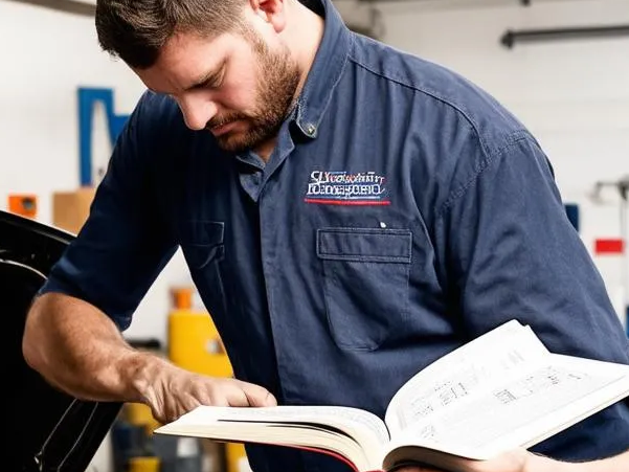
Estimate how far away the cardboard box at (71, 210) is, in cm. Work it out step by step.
Endpoints: (75, 188), (75, 235)
True span ≈ 24.0 cm
Span in the image = 235 − 188 = 47 px
Focal length ≈ 1290 px
Distance = focal length × true span ÷ span in the image = 1290 × 24.0 ÷ 47 = 658.7 cm
